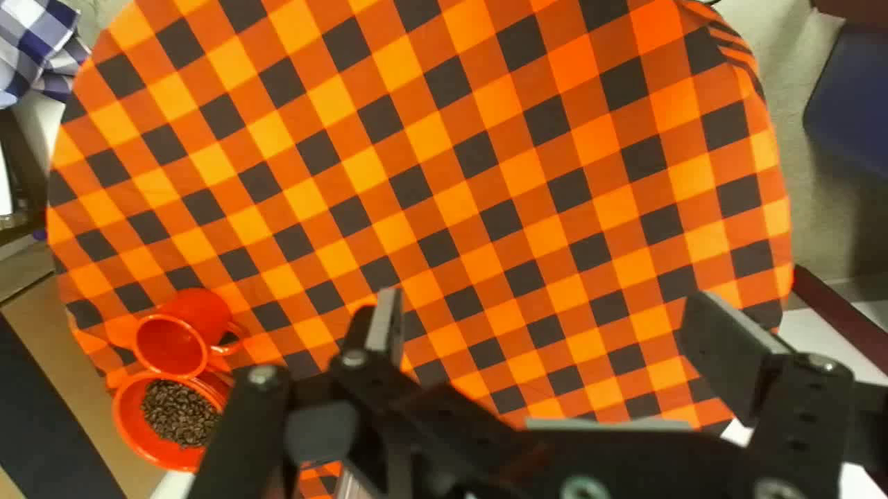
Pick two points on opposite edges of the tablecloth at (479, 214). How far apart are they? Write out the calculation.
Actual size ≈ 85.2 cm
Opposite edges: (47, 214), (789, 214)
Size in pixels = 789 - 47 = 742 px
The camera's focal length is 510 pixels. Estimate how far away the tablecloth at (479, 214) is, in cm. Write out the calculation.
Depth = focal length × actual size / size in pixels = 510 × 85.2 / 742 = 58.6 cm
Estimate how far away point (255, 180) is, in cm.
57.8
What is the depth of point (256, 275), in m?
0.633
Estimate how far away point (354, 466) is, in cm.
11.3
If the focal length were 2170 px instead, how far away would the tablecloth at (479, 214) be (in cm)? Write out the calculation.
Depth = focal length × actual size / size in pixels = 2170 × 85.2 / 742 = 249.2 cm
